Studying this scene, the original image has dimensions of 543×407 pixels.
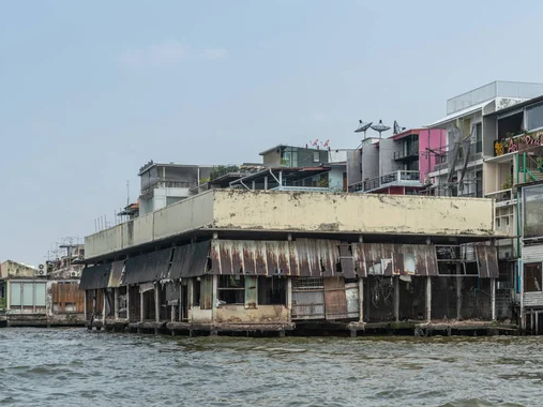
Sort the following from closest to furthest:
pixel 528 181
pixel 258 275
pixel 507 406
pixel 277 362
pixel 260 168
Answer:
pixel 507 406 < pixel 277 362 < pixel 258 275 < pixel 528 181 < pixel 260 168

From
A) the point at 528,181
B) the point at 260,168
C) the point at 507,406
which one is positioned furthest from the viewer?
the point at 260,168

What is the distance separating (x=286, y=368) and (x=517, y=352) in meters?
8.88

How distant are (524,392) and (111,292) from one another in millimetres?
41697

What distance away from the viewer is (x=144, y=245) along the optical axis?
51123mm

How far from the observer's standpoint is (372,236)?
45199mm

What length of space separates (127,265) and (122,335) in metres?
5.57

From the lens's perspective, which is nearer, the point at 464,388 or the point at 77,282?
the point at 464,388

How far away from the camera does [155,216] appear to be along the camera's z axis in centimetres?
4937

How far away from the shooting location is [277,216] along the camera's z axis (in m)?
42.7

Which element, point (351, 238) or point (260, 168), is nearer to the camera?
point (351, 238)

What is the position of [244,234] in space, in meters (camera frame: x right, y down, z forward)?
(-1.10, 1.26, 42.94)

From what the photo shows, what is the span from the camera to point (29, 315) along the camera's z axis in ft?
252

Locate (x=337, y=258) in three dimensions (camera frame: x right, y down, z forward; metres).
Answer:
(2.80, 2.33, 43.86)

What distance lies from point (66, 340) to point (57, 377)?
847 inches

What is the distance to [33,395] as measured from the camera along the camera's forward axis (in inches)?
852

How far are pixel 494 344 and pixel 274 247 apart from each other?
1051 centimetres

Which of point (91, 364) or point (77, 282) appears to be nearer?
point (91, 364)

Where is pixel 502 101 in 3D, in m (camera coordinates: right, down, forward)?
(12.97, -5.73, 58.28)

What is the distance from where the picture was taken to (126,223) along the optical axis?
54.1 m

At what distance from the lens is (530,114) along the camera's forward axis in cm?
5403

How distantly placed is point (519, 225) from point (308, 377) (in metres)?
25.8

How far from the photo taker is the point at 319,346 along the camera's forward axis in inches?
1379
